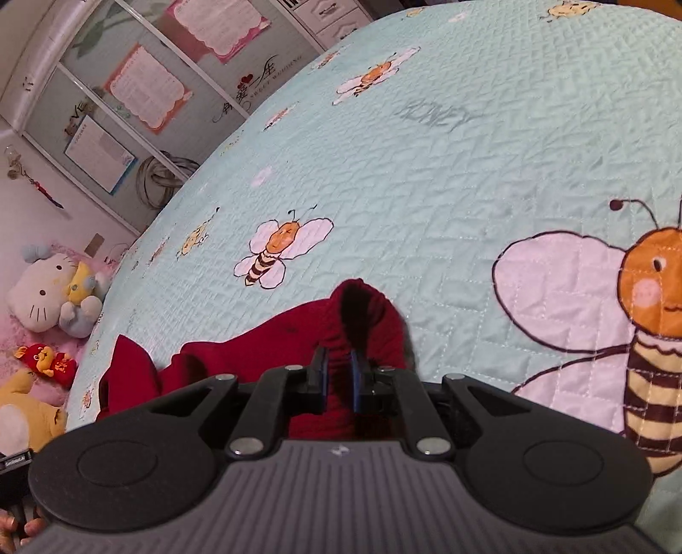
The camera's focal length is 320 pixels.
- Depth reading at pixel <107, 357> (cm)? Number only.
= 66.9
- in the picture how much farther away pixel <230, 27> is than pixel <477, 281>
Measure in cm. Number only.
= 136.7
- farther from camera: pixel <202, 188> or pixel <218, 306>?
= pixel <202, 188>
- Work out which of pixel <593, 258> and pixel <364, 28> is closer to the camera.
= pixel <593, 258>
